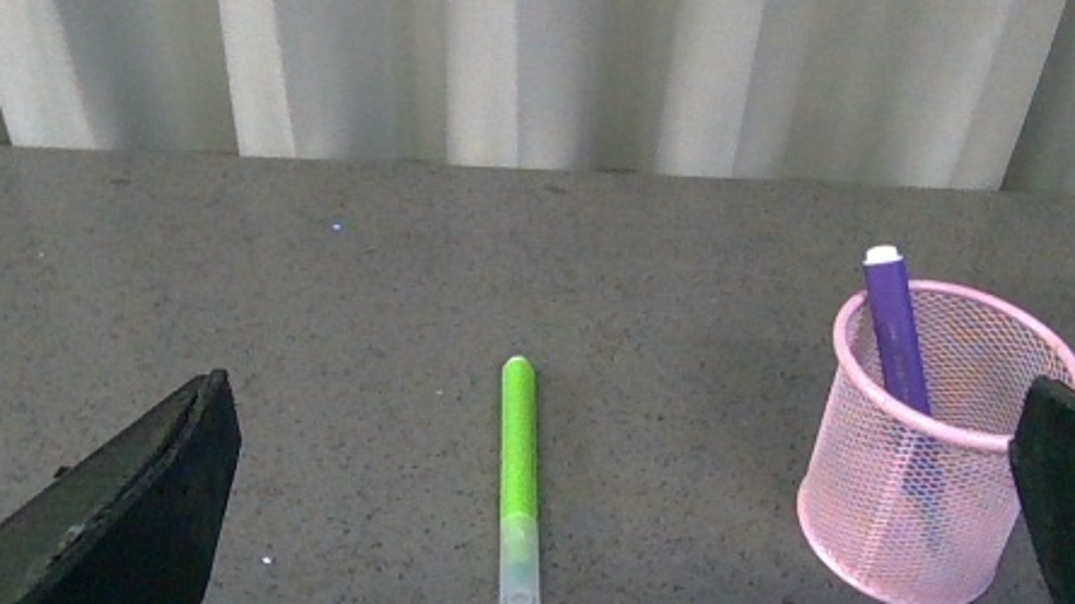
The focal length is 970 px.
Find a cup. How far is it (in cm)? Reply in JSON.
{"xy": [933, 455], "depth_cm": 33.3}
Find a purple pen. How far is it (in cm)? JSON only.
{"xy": [895, 324], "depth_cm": 37.1}
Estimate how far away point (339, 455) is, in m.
0.431
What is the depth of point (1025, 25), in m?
0.597
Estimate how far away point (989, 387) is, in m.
0.396
